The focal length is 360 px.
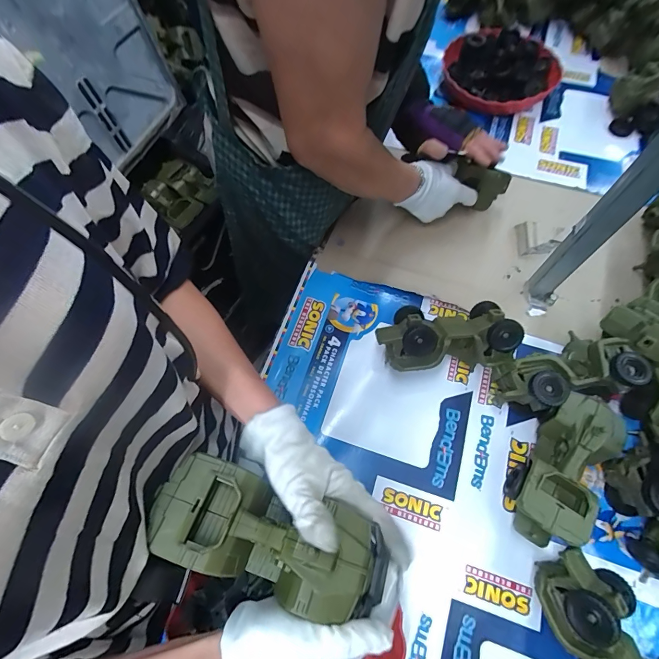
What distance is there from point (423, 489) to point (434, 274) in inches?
13.36

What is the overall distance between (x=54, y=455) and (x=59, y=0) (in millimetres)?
713

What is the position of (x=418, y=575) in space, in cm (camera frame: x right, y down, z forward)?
(10.8, 29.7, 43.8)

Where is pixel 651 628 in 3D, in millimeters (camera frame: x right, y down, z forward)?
(367, 340, 414)

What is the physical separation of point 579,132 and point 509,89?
0.173 meters

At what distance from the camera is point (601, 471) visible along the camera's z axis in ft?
1.567

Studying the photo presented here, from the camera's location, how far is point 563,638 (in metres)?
0.374

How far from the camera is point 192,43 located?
98.3cm

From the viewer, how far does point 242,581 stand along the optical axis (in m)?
0.390

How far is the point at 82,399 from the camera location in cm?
18.6

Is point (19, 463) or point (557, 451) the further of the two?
point (557, 451)

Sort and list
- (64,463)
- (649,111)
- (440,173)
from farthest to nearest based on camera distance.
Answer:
(649,111) > (440,173) > (64,463)

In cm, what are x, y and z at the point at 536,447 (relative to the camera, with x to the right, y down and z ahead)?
(27.7, 15.7, 48.5)

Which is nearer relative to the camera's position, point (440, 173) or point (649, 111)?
point (440, 173)

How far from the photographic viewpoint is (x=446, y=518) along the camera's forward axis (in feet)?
1.526

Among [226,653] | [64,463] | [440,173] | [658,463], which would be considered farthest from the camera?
[440,173]

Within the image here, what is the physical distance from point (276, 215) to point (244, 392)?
311 millimetres

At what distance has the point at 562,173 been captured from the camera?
27.75 inches

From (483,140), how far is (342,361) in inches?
15.97

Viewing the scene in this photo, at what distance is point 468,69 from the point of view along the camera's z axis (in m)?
0.819

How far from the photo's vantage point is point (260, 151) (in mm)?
466

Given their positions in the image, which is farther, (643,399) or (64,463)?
(643,399)

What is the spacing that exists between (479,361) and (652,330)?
229 millimetres
